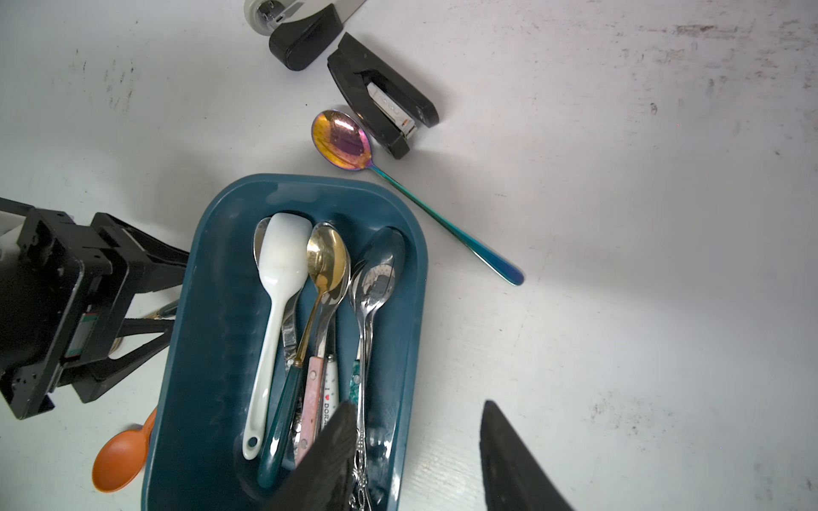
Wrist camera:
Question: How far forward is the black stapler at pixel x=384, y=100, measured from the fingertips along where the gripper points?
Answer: 0.194 m.

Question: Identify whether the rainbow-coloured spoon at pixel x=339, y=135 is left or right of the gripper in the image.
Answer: Left.

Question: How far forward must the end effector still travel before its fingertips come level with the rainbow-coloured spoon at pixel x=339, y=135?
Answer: 0.189 m.

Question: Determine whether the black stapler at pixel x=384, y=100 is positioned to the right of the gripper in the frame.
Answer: No.

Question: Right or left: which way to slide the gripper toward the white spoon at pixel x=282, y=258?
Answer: Left.

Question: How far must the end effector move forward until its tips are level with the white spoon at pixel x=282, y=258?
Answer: 0.139 m.

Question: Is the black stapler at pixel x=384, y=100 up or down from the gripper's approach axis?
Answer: Up.

